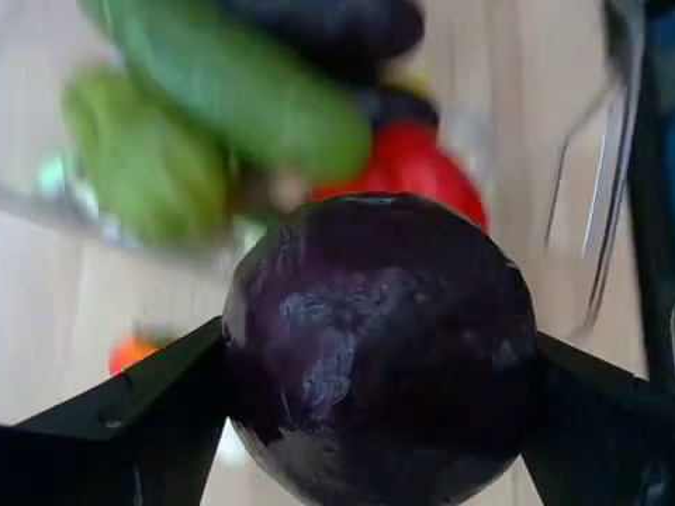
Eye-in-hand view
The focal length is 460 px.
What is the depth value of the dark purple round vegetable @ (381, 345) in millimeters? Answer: Looks like 72 mm.
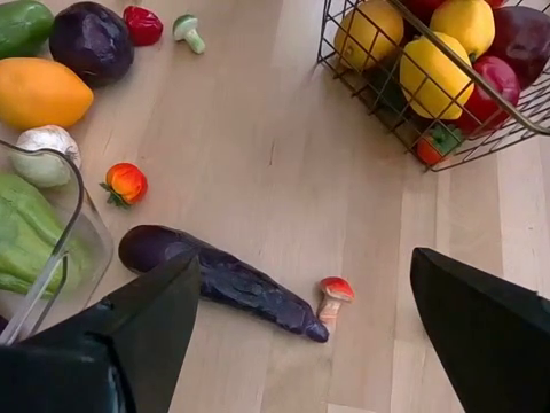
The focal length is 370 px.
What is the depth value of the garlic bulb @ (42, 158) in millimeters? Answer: Looks like 262 mm.
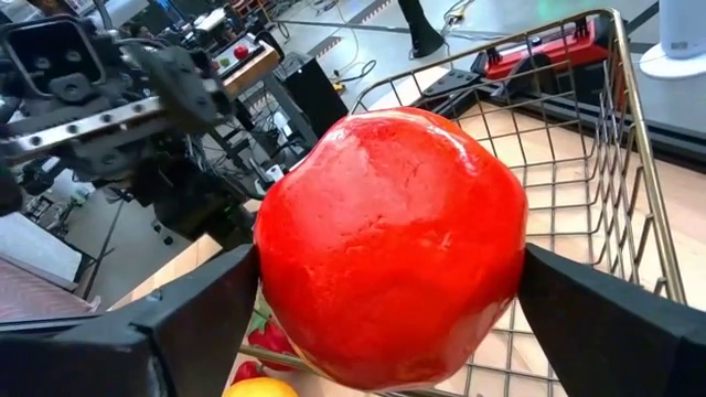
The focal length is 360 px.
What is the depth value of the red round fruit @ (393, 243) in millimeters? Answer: Looks like 85 mm.
